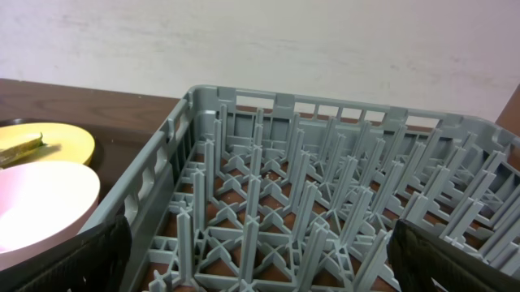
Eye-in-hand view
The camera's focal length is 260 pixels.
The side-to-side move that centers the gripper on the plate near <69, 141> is 28.9cm to the left.
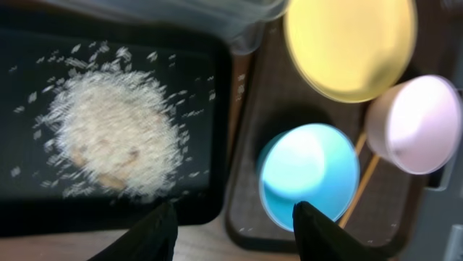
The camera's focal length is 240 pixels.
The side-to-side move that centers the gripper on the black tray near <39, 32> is 17.8cm to the left.
